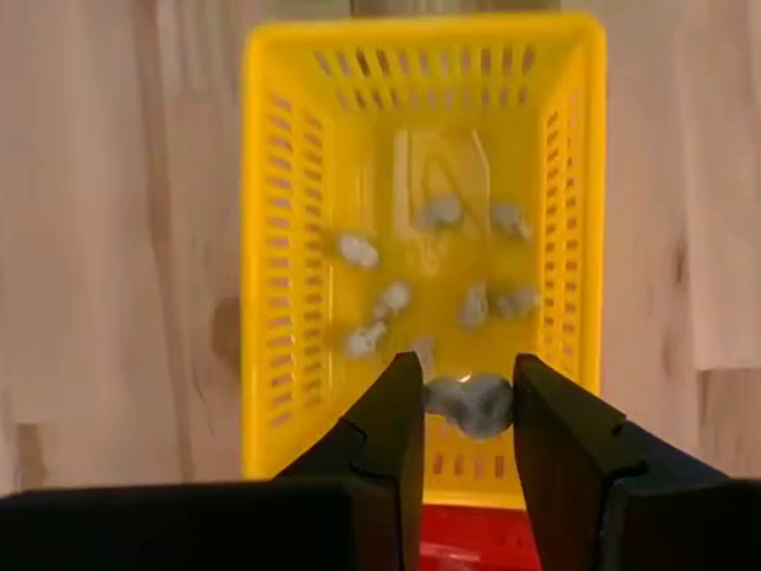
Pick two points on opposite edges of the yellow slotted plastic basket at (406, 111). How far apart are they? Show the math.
True span ≈ 11.2 cm
Edge pixels: (243, 246), (601, 246)
Apparent span = 601 - 243 = 358 px
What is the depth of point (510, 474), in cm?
17.2
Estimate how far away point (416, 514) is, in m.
0.076
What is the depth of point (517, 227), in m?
0.210
